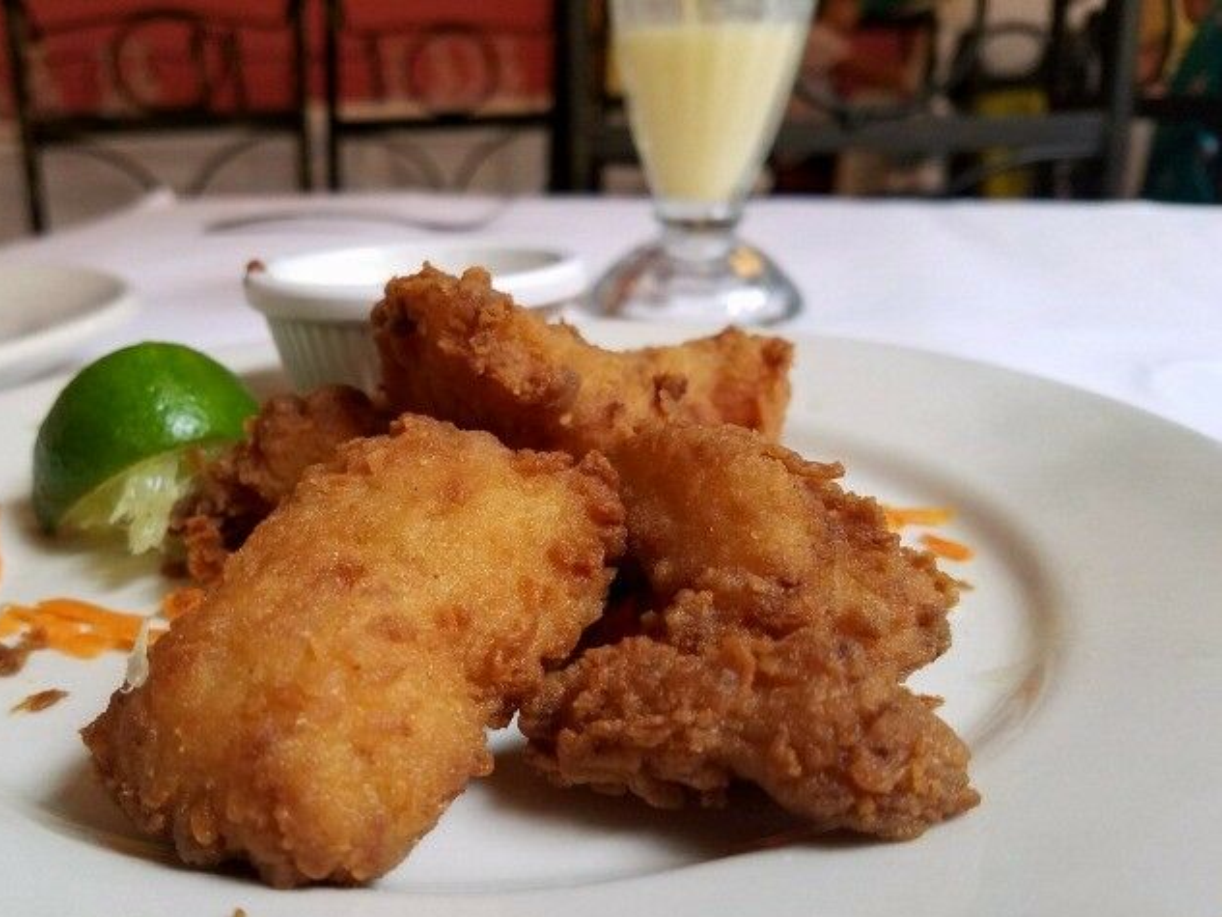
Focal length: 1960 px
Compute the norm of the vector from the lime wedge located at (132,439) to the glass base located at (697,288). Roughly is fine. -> About 0.23 m apart.
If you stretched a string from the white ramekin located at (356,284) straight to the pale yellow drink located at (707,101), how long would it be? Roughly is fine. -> That's roughly 0.16 m.
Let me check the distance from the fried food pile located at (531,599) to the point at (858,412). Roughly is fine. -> Somewhere around 0.14 m.
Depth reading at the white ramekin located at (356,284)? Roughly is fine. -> About 0.46 m.
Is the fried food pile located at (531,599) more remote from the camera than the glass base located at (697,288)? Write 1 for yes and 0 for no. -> 0
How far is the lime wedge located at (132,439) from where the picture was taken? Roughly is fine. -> Estimated at 0.39 m.
